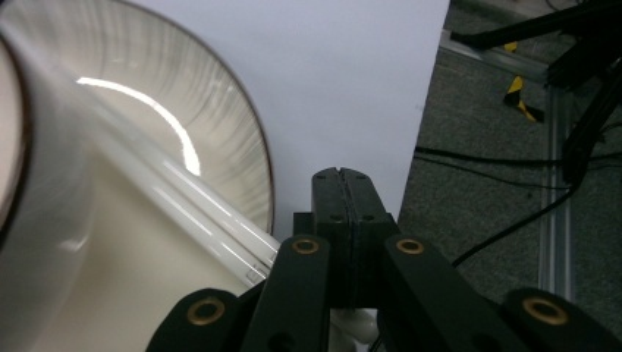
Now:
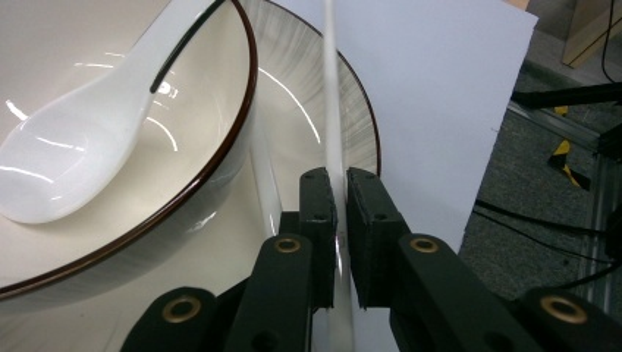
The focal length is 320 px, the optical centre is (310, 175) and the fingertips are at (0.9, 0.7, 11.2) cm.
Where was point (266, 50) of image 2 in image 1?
[118, 53]
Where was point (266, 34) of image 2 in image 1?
[110, 33]
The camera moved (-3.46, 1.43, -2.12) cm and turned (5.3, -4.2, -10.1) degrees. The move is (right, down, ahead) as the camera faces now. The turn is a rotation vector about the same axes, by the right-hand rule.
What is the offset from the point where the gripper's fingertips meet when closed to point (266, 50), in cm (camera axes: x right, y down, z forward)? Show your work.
Same point in image 1: (118, 53)
Lens distortion: small
Without the rotation = (118, 53) rotated by (-5.3, 4.2, 10.1) degrees = (174, 62)
Disparity in x = 174 − 266 = -92 px
Pixels from centre = 174 − 310 = -136 px
Depth = (focal length × move right − pixels from centre × move ahead) ÷ disparity = (320 × (-3.46) − (-136) × (-2.12)) ÷ (-92) = (-1107.2 − 288.32) ÷ (-92) = -1395.52 ÷ (-92) = 15.2 cm
Right of the camera = (x − centre x) × depth ÷ focal length = (266 − 310) × 15.2 ÷ 320 = -2.1 cm
Down from the camera = (y − centre y) × depth ÷ focal length = (50 − 175) × 15.2 ÷ 320 = -5.9 cm
From the fingertips = (right, down, depth) − fingertips = (-2.1, -5.9, 15.2) − (0.9, 0.7, 11.2) = (-3.0, -6.6, 4.0) cm
Is that point where the fingertips would close? no
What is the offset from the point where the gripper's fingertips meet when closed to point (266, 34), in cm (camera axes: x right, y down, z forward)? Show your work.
Same point in image 1: (110, 33)
Lens distortion: small
Without the rotation = (110, 33) rotated by (-5.3, 4.2, 10.1) degrees = (171, 44)
Disparity in x = 171 − 266 = -95 px
Pixels from centre = 171 − 310 = -139 px
Depth = (focal length × move right − pixels from centre × move ahead) ÷ disparity = (320 × (-3.46) − (-139) × (-2.12)) ÷ (-95) = (-1107.2 − 294.68) ÷ (-95) = -1401.88 ÷ (-95) = 14.8 cm
Right of the camera = (x − centre x) × depth ÷ focal length = (266 − 310) × 14.8 ÷ 320 = -2.0 cm
Down from the camera = (y − centre y) × depth ÷ focal length = (34 − 175) × 14.8 ÷ 320 = -6.5 cm
From the fingertips = (right, down, depth) − fingertips = (-2.0, -6.5, 14.8) − (0.9, 0.7, 11.2) = (-2.9, -7.2, 3.6) cm
Is that point where the fingertips would close? no
